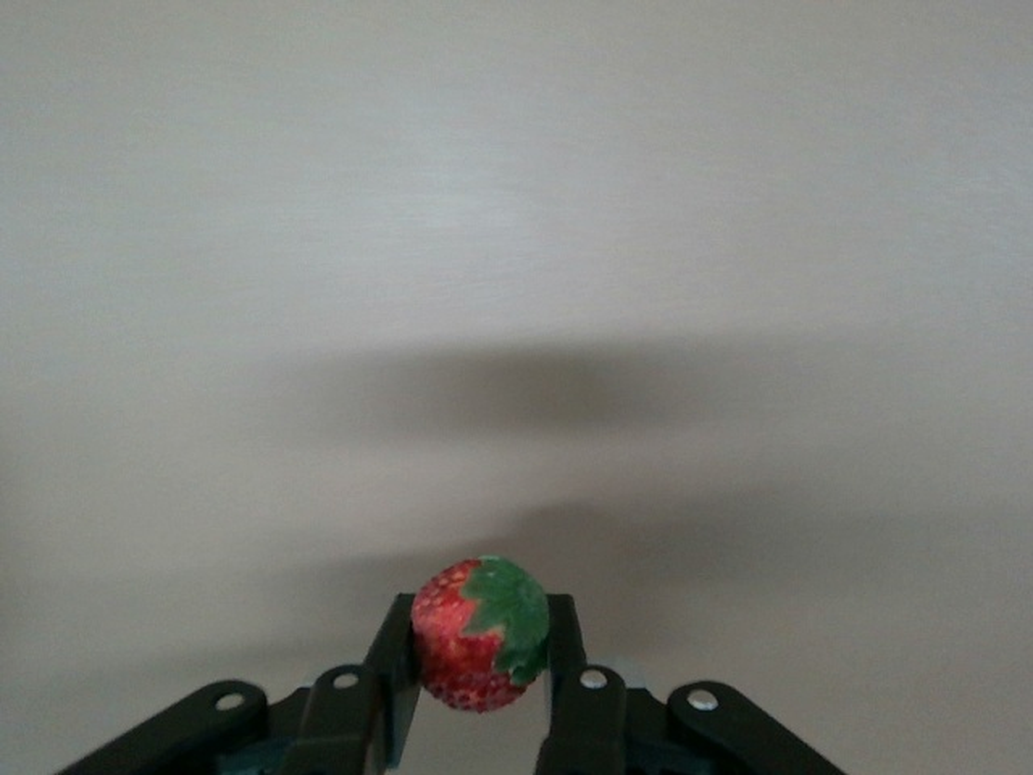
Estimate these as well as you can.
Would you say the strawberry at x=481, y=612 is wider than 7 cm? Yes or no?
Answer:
no
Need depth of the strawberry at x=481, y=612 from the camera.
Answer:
roughly 136 mm
